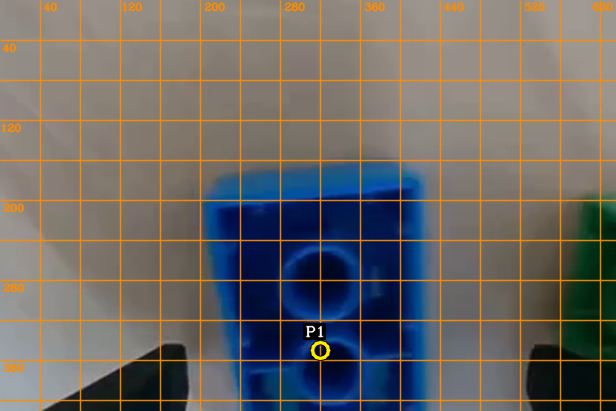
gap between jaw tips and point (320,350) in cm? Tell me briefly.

Roughly 1.4 centimeters.

